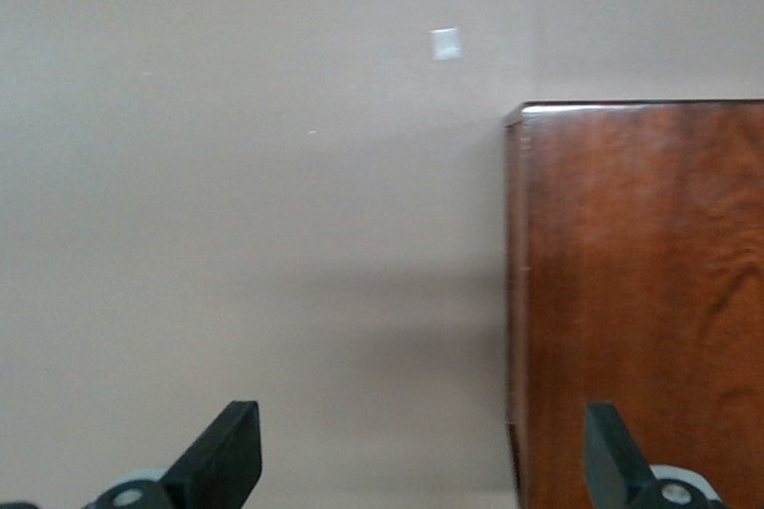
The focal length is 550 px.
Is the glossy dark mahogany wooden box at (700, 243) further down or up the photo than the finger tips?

up

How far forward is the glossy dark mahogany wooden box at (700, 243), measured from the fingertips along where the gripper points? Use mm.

216

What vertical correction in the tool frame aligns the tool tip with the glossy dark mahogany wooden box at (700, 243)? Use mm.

24 up

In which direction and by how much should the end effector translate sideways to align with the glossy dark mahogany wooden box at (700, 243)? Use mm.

177 right

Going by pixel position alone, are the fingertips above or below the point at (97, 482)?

above

